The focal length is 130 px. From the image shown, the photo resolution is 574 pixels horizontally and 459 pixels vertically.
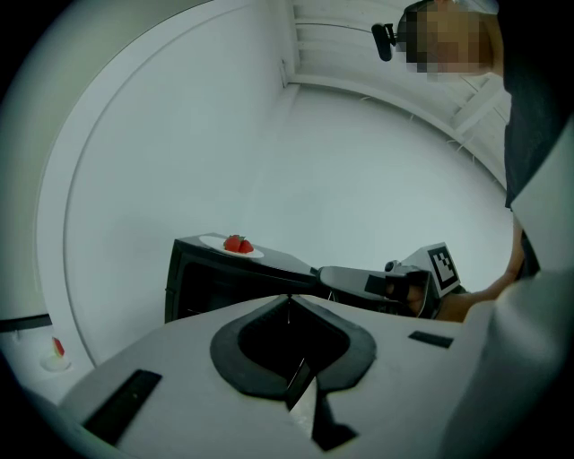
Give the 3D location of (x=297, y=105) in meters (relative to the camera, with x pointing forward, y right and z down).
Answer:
(1.064, 0.098, -1.227)

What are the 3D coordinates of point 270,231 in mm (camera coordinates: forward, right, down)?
(985, -124, 21)

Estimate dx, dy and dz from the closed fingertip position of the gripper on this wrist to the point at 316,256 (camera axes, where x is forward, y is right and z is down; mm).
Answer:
(826, 196, 145)

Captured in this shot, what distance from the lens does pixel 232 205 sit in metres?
0.958

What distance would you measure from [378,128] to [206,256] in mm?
1598

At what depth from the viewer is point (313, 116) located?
1.035m

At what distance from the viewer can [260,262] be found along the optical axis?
0.974 ft

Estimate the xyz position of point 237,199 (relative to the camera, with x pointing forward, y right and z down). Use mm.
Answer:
(991, -385, -226)

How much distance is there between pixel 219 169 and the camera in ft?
2.400

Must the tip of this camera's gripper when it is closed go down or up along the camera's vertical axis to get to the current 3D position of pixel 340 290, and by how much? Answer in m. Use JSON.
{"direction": "down", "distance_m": 0.021}

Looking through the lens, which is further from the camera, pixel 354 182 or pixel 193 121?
pixel 354 182

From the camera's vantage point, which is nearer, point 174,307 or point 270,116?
point 174,307

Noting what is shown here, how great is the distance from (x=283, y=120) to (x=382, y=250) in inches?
54.47

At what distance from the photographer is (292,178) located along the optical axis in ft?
3.285

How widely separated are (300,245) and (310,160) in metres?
0.672

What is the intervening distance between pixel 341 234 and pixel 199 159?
98.9 cm

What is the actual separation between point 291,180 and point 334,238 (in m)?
0.537

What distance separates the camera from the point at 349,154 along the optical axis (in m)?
0.970

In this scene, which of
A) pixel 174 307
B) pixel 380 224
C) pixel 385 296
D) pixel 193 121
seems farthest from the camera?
pixel 380 224

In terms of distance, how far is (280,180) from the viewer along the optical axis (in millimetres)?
1010

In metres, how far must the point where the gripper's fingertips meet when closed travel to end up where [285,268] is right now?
0.206

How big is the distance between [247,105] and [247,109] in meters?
0.036

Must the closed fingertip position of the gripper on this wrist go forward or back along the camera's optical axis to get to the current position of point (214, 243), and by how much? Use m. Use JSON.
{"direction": "forward", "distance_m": 0.174}

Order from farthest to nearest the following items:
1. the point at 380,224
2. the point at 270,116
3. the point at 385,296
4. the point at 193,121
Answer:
the point at 270,116
the point at 380,224
the point at 193,121
the point at 385,296

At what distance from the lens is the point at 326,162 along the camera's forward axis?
98.4 centimetres

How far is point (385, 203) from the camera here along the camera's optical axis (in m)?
0.909

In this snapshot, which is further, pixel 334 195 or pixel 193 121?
pixel 334 195
